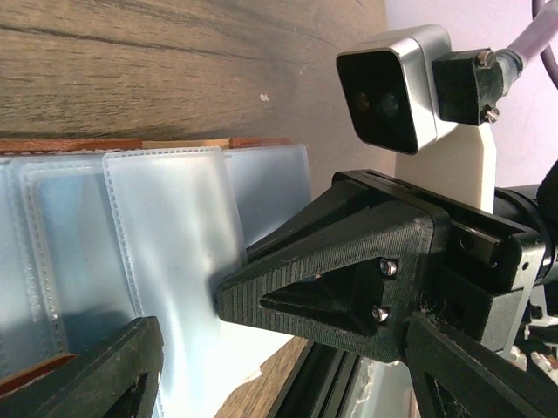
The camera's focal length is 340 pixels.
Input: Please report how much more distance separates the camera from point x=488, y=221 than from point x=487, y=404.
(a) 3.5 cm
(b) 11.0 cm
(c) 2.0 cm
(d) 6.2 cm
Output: (d) 6.2 cm
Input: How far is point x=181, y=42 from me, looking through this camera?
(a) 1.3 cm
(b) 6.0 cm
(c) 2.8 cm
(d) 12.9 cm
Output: (d) 12.9 cm
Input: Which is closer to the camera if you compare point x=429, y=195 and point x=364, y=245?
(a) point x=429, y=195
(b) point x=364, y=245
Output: (b) point x=364, y=245
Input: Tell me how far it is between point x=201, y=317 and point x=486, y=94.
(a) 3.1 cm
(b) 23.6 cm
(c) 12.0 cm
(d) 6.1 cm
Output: (c) 12.0 cm
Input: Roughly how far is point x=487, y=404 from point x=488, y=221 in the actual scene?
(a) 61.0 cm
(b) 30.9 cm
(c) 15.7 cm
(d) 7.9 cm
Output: (d) 7.9 cm
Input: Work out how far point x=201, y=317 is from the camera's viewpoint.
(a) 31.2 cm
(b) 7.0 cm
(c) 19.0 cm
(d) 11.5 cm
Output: (d) 11.5 cm
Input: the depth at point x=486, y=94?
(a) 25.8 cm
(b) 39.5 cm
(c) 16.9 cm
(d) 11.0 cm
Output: (d) 11.0 cm
